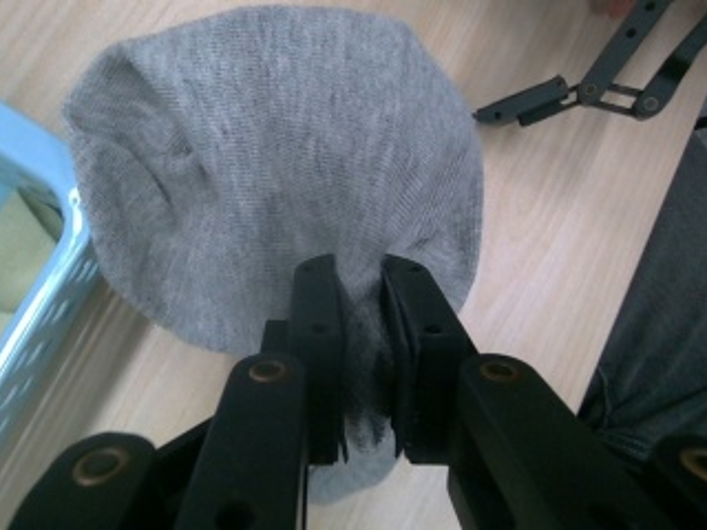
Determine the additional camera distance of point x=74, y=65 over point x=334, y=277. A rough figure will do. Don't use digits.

Eight centimetres

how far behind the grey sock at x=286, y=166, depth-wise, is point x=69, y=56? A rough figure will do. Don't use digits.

Seven centimetres

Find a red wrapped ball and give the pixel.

Red wrapped ball not found

